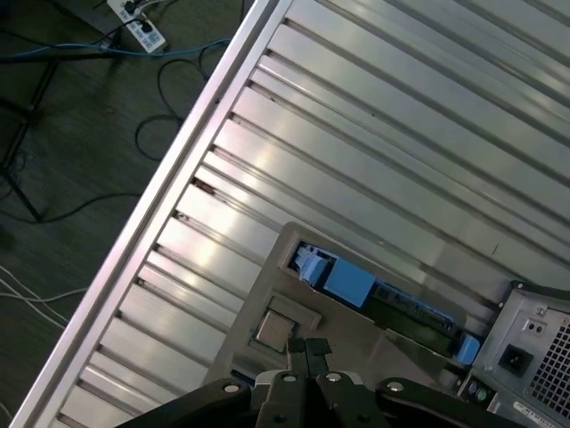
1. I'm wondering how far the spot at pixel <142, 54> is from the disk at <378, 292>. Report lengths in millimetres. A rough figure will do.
1270mm
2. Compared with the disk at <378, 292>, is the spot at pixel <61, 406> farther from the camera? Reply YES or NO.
YES
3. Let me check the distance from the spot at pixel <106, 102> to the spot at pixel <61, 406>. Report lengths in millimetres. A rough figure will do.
1083mm
